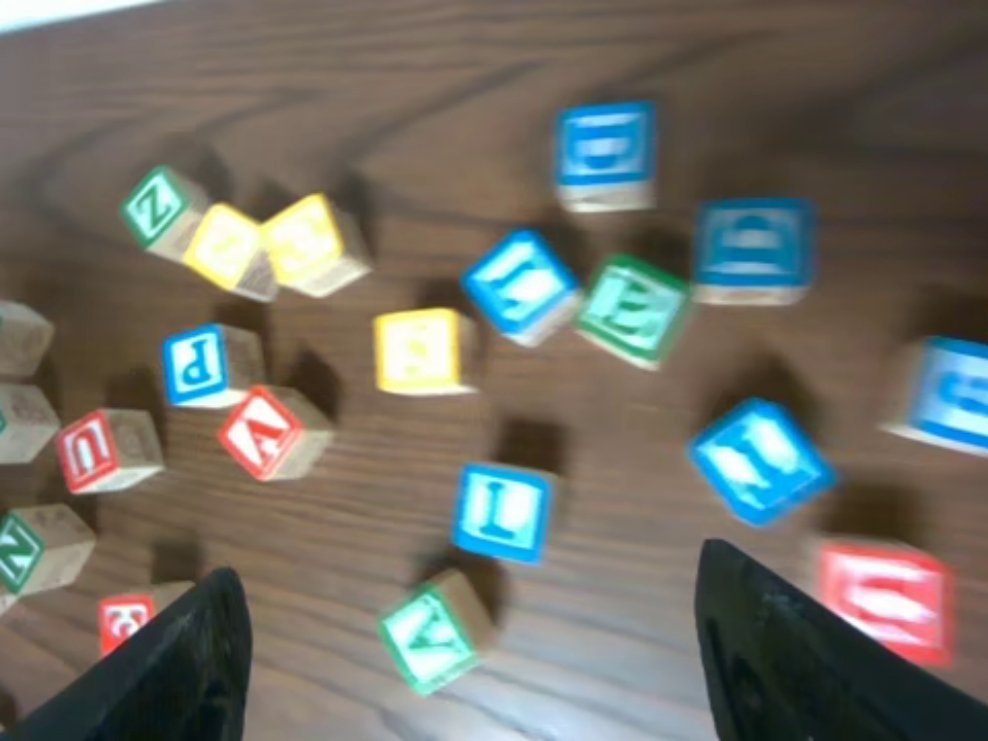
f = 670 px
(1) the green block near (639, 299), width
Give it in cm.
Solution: I'd say 3 centimeters.
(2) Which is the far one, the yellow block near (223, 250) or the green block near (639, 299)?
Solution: Looks like the yellow block.
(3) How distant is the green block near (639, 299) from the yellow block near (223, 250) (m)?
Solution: Roughly 0.17 meters.
